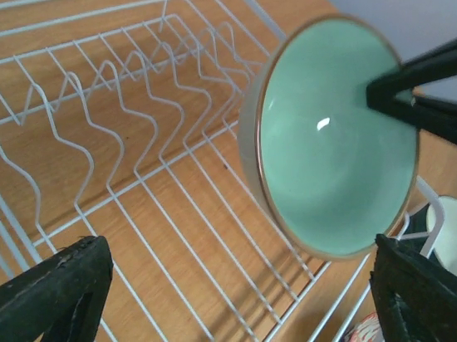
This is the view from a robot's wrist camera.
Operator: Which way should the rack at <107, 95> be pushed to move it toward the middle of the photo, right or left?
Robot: Right
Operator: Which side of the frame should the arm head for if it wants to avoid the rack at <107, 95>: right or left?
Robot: Right
